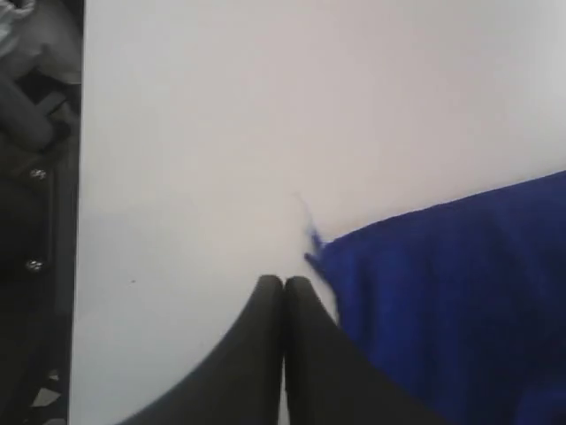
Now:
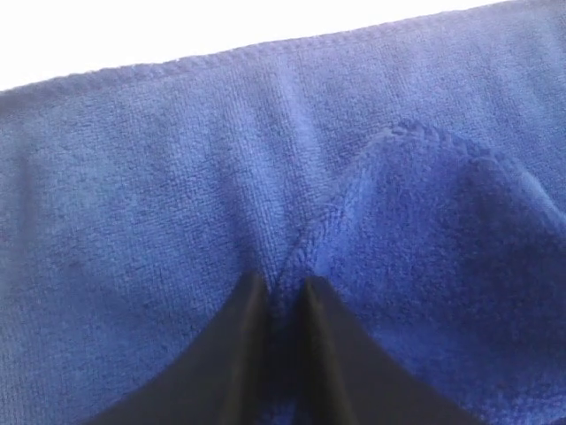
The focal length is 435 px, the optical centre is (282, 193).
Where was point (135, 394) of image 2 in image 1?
on the gripper
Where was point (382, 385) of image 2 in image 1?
on the gripper
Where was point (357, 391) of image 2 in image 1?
on the gripper
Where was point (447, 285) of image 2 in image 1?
out of view
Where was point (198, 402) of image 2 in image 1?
on the gripper
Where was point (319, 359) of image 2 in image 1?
on the gripper
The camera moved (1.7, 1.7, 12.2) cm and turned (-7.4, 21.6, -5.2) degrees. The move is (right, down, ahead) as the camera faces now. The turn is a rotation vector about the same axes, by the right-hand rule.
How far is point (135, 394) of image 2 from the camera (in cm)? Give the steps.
In image 1: it moves with the camera, so can't triangulate
Depth by eye ≈ 6.5 cm
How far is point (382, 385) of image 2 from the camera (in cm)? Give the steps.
In image 1: it moves with the camera, so can't triangulate
Depth by eye ≈ 7.0 cm
